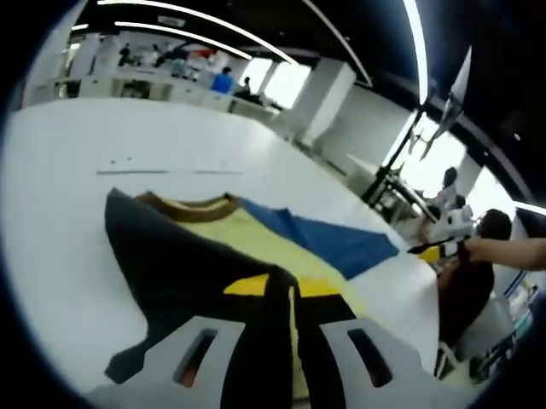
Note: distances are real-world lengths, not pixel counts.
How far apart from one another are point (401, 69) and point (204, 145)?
3.862m

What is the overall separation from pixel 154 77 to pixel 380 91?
15.095 feet

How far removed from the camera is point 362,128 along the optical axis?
381.8cm

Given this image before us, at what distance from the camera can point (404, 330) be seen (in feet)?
0.598

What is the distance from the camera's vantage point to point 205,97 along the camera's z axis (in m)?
1.764

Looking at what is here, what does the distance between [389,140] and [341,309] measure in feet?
14.695

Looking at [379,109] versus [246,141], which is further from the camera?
[379,109]

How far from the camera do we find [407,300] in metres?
0.252

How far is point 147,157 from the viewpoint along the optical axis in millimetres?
266

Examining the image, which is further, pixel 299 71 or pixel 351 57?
pixel 299 71

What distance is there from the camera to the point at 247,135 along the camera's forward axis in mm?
629

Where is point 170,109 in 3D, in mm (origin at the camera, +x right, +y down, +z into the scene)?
(-422, -350, 537)

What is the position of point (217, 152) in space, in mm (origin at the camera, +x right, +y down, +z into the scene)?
(-153, -117, 411)

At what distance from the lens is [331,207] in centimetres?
44.2

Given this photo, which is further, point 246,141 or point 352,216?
point 246,141

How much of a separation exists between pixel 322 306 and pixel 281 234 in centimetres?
18.5

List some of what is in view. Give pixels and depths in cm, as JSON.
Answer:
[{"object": "brown ribbed collar", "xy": [192, 204], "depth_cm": 22.0}, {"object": "broad white table", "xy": [171, 136], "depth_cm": 37.3}, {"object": "garment", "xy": [243, 243], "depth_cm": 20.7}]

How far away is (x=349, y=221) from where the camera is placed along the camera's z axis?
0.421 metres
